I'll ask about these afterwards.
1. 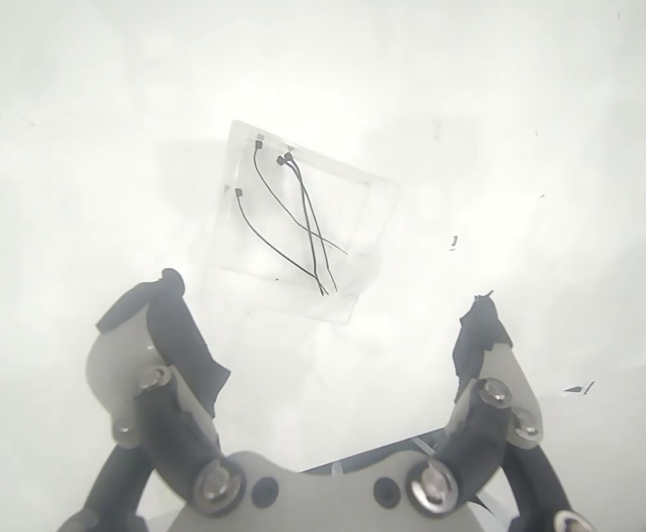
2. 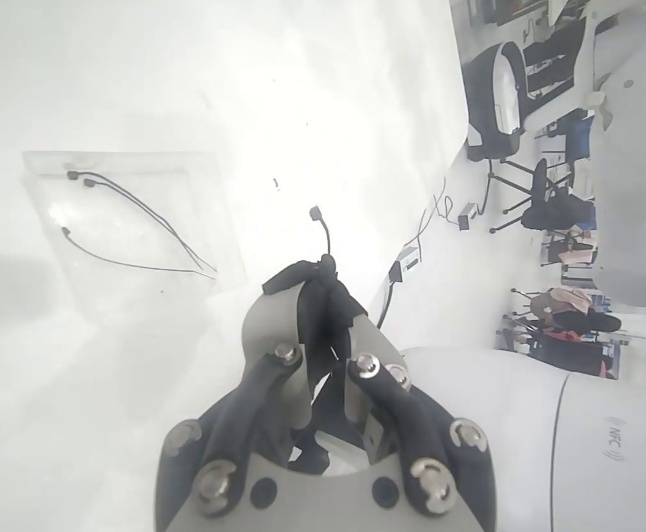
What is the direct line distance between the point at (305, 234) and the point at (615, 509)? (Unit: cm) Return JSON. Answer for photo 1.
{"value_cm": 332.9}
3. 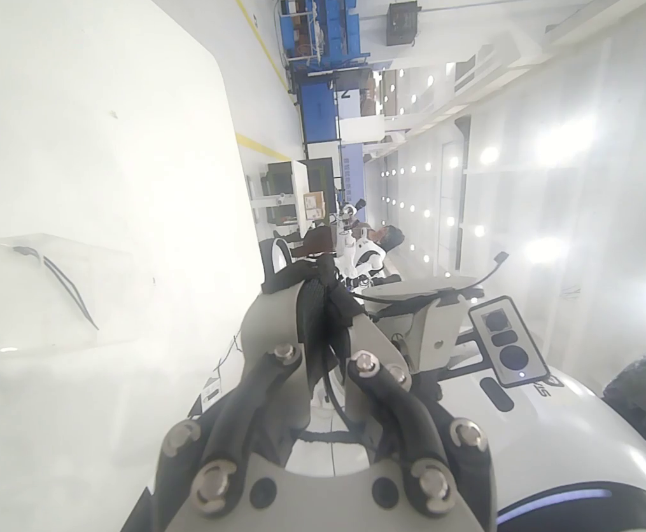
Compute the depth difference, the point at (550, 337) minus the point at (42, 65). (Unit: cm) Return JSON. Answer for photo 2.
{"value_cm": 323.6}
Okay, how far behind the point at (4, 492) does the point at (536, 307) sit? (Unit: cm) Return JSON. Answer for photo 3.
{"value_cm": 389.1}
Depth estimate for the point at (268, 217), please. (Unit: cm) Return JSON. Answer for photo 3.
{"value_cm": 296.4}
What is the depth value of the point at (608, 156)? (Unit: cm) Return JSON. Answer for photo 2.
{"value_cm": 33.9}
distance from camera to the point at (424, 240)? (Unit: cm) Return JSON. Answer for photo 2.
{"value_cm": 197.9}
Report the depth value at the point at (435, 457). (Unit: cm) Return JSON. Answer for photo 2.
{"value_cm": 6.0}
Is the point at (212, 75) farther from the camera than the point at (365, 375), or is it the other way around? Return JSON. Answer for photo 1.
{"value": "point at (365, 375)"}
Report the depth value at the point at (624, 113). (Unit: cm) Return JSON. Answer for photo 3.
{"value_cm": 308.2}
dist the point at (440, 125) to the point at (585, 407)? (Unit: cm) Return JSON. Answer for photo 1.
{"value_cm": 201.7}
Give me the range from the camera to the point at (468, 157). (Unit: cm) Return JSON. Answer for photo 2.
{"value_cm": 234.5}
